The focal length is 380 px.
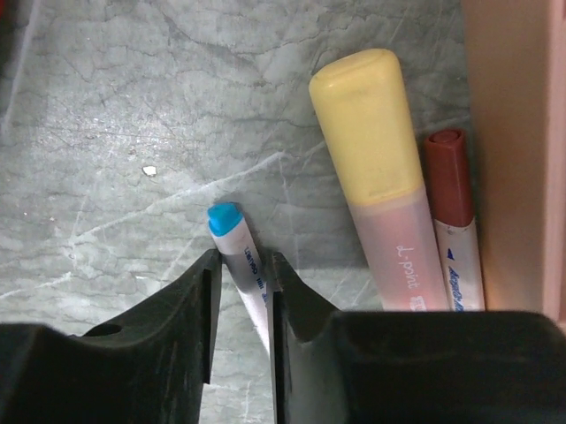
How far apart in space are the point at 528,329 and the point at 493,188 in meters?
0.092

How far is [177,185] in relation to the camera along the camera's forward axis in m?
0.134

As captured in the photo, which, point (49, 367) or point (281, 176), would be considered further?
point (281, 176)

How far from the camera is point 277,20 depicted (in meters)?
0.106

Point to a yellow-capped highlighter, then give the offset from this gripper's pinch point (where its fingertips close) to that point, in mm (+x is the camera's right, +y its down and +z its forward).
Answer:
(377, 150), offset (41, -35, -42)

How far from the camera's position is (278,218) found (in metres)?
0.141

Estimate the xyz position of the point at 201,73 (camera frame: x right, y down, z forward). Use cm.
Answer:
(-2.5, -4.2, 11.4)

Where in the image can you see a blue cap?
(225,217)

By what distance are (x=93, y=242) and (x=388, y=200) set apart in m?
0.113

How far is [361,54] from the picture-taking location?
9.8 centimetres

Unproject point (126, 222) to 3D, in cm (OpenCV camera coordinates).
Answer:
(-6.0, 0.4, 14.3)

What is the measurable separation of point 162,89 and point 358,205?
0.070 m

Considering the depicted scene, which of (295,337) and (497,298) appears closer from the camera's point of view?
(295,337)

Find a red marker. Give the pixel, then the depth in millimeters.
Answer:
(450, 203), 125 millimeters

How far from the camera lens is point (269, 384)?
196 millimetres

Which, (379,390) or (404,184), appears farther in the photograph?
(404,184)

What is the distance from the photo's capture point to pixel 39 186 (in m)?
0.135

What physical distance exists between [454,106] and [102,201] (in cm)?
12.4

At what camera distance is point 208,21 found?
10.6 centimetres

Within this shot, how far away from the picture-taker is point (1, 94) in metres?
0.117
